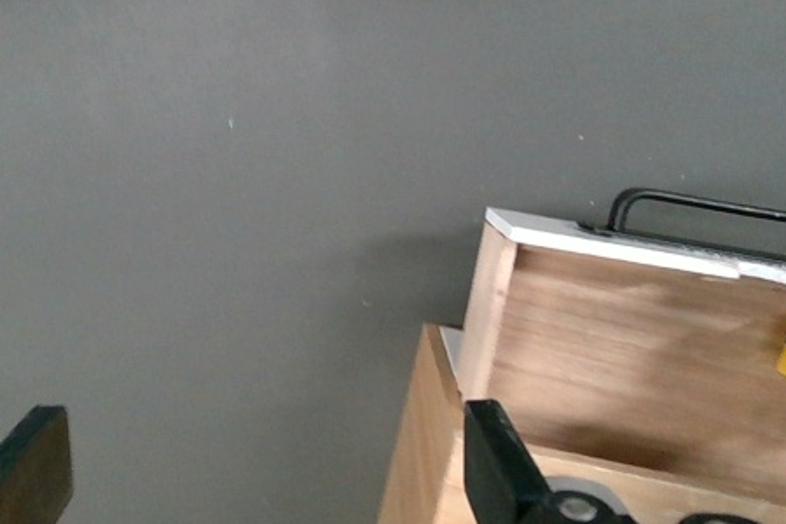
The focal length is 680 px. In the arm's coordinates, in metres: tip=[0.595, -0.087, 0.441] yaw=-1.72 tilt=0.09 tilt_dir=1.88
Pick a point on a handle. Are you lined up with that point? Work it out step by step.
Handle: pixel (619, 213)
Going straight down, the gripper lands at: (342, 197)
Gap right in the picture: about 0.186 m
Gap up in the picture: about 0.008 m, after correcting for the viewing angle (in raw pixels, the point is below the landing spot)
Picture right, in the arm's axes = (cos(yaw), sin(yaw)) = (cos(-1.72), sin(-1.72)) = (-0.149, -0.989)
Picture up, in the arm's axes = (-sin(yaw), cos(yaw)) = (0.989, -0.149)
Move = gap right * picture right + gap up * picture up = 0.186 * (-0.149, -0.989) + 0.008 * (0.989, -0.149) = (-0.020, -0.185) m
New position = tip + move = (0.595, -0.087) + (-0.020, -0.185) = (0.575, -0.272) m
Distance to move = sqrt((-0.020)^2 + (-0.185)^2) = 0.186 m
Lined up (within 0.02 m)? 0.186 >= 0.02, so no
